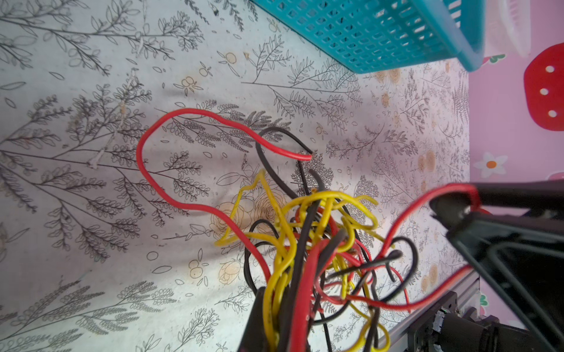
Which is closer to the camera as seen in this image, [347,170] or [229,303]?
[229,303]

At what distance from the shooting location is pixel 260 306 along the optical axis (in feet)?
0.253

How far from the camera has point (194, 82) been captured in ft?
0.474

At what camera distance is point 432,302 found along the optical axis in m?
0.377

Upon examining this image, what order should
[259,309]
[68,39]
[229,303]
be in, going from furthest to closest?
[229,303] > [68,39] > [259,309]

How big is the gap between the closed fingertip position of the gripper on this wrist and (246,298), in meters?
0.086

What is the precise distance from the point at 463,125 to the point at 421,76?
0.235 meters

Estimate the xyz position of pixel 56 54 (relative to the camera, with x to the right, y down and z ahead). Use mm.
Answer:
(-117, -66, 107)

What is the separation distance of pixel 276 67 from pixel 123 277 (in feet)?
0.634

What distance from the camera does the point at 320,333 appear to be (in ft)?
0.699

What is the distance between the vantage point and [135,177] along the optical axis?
0.413 ft

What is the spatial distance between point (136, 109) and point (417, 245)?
42.6 cm

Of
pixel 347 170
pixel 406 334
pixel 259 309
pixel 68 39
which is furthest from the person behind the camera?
pixel 406 334

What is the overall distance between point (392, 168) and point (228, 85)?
258mm

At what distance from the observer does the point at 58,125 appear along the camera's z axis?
107 millimetres

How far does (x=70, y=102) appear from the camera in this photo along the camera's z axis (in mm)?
110

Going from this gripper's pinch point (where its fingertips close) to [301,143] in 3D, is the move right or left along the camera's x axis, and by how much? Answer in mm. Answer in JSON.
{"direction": "right", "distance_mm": 29}

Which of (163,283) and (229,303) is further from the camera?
(229,303)

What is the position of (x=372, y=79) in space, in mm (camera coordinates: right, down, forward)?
(134, -134, 267)

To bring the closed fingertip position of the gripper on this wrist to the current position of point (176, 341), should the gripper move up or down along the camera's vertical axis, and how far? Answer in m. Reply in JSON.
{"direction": "down", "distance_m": 0.052}

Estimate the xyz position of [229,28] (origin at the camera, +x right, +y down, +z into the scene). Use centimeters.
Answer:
(-3.6, -11.8, 15.9)

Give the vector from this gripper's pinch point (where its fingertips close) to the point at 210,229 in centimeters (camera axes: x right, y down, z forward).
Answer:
(-4.8, -1.9, 5.7)

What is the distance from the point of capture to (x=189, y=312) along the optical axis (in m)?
0.143

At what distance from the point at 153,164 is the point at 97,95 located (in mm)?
46

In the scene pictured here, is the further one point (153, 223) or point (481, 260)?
point (153, 223)

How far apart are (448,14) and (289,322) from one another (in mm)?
192

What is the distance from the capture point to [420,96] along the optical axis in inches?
13.73
